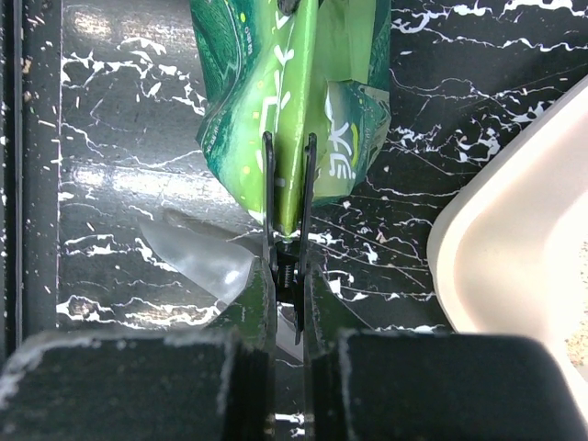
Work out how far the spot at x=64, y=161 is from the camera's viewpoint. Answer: I'd say 0.310m.
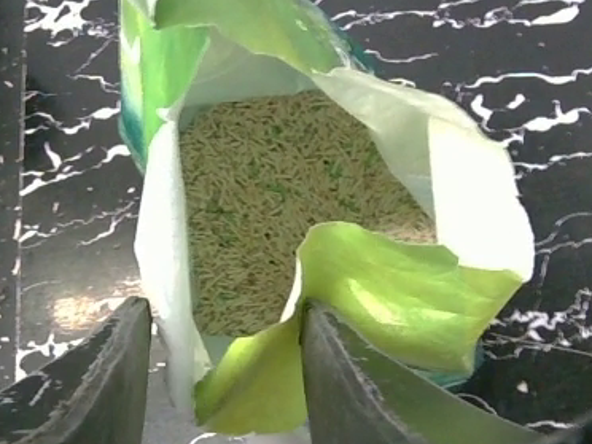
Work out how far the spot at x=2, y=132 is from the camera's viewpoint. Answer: I'd say 0.436m.
